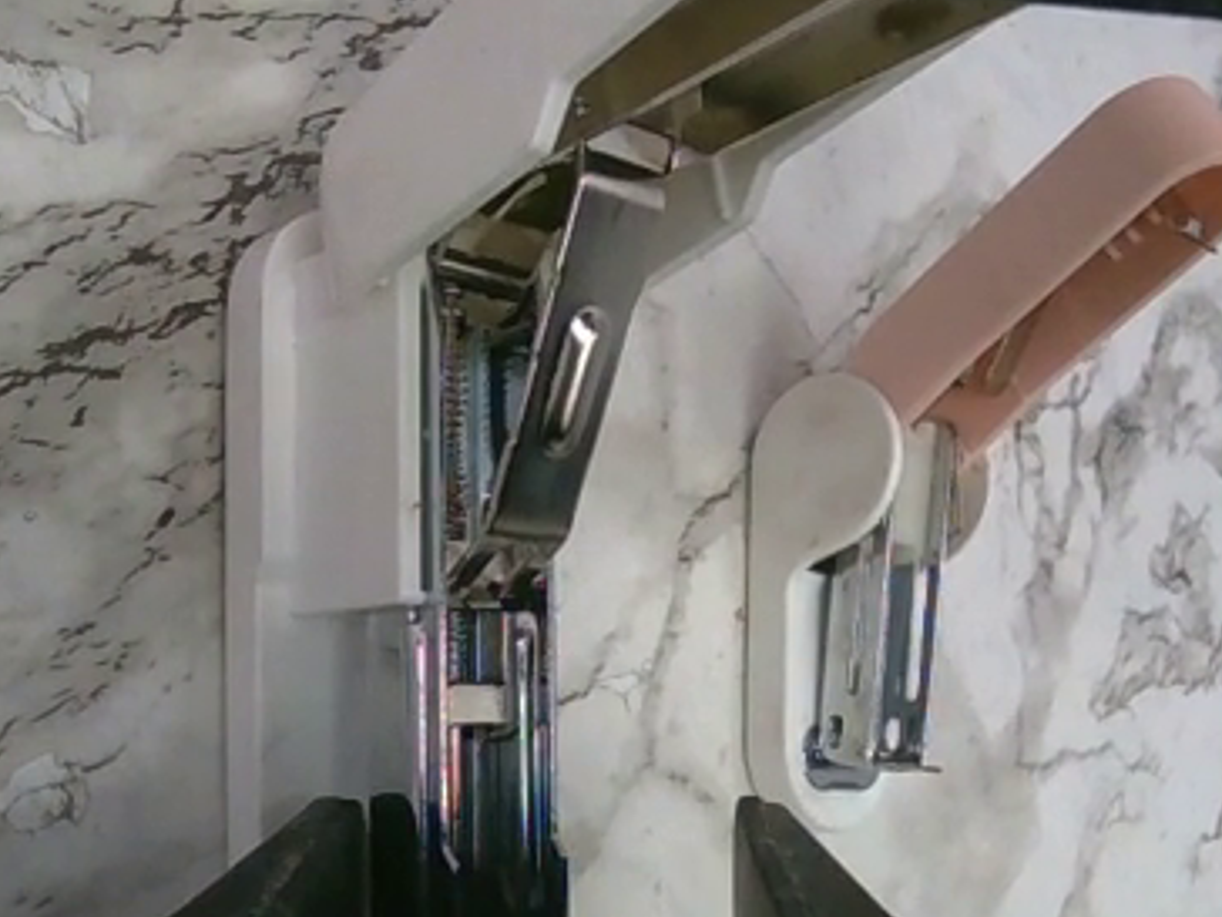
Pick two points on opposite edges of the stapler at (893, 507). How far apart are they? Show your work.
Physical span ≈ 10.4 cm
Edge pixels: (748, 758), (1142, 81)
Span in the image = √((1142 - 748)² + (758 - 81)²) = 783 px
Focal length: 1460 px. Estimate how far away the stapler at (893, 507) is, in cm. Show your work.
Distance = focal length · physical span / span in the image = 1460 · 10.4 / 783 = 19.4 cm
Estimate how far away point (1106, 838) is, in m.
0.296
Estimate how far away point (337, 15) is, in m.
0.168
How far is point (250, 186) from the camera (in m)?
0.159
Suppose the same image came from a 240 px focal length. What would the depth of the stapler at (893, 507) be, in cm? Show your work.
Distance = focal length · physical span / span in the image = 240 · 10.4 / 783 = 3.2 cm
